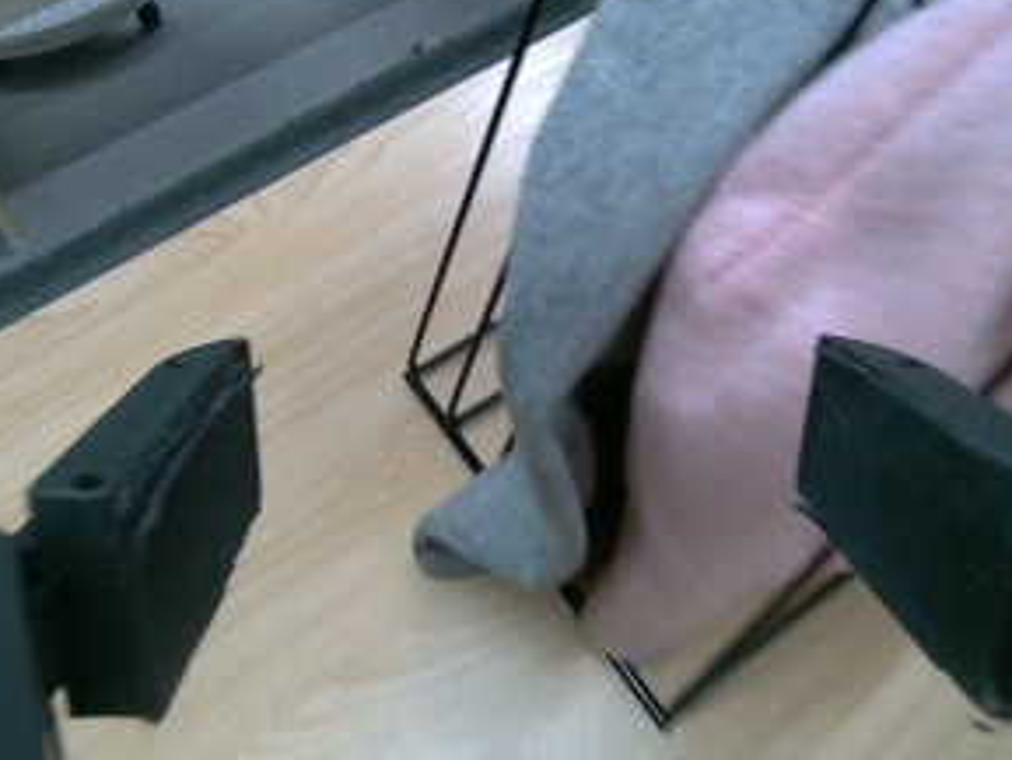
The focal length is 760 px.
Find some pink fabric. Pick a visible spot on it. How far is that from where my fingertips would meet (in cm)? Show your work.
Where the fingertips would meet: pixel (514, 390), depth ~ 11.4 cm
Pink fabric: pixel (926, 201), depth ~ 12.6 cm
Ahead = object depth - fingertip depth = 12.6 - 11.4 = 1.2 cm
Right of the fingertips ~ 7.0 cm
Down from the fingertips ~ -3.1 cm
Total distance = sqrt(ahead**2 + right**2 + down**2) = sqrt(1.2**2 + 7.0**2 + (-3.1)**2) = 7.7 cm
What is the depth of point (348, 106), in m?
1.395
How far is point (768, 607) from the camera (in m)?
0.245
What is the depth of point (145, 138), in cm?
141.7
